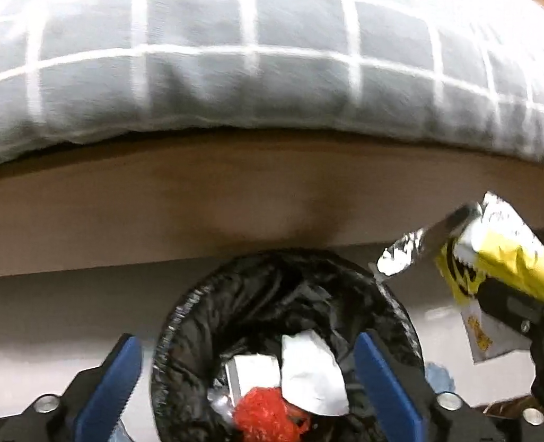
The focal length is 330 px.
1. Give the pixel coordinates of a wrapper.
(510, 264)
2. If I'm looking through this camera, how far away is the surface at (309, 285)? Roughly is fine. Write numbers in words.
Thirty-six centimetres.
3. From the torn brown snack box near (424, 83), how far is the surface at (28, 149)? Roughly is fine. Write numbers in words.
No torn brown snack box in this image.
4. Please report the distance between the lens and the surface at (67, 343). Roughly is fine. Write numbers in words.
Forty-eight centimetres.
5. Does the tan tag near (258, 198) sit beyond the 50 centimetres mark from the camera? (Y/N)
Not in this picture.
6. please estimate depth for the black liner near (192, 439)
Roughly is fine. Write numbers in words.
Twenty-six centimetres.
